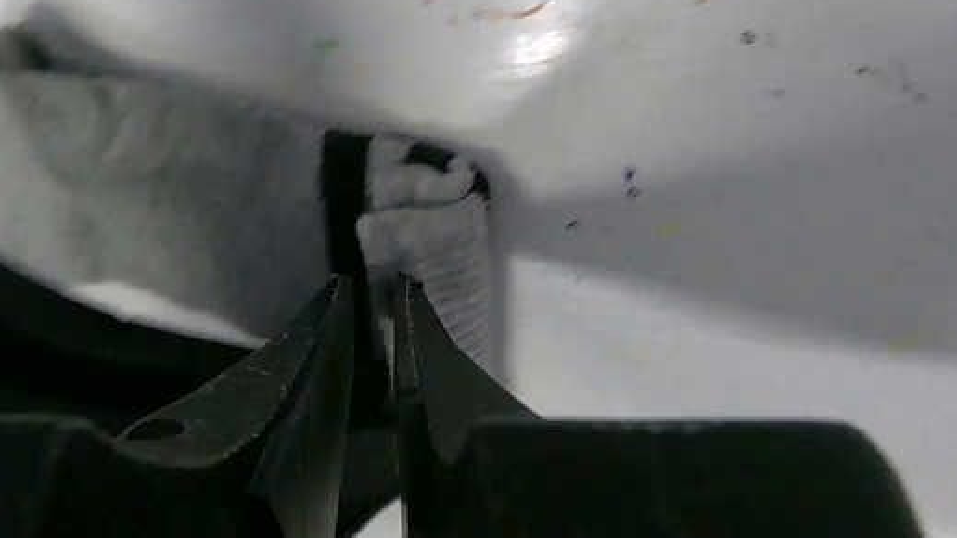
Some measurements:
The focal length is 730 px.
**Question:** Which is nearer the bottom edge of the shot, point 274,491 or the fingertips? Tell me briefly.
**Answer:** Point 274,491 is closer to the bottom edge than the fingertips.

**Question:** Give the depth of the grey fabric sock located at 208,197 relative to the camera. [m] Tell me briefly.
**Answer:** 0.192m or so.

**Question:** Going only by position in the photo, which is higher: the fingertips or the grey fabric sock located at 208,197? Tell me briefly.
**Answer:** The grey fabric sock located at 208,197 is higher in the photo.

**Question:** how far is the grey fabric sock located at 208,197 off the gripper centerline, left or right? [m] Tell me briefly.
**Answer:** Looks like 0.045m left.

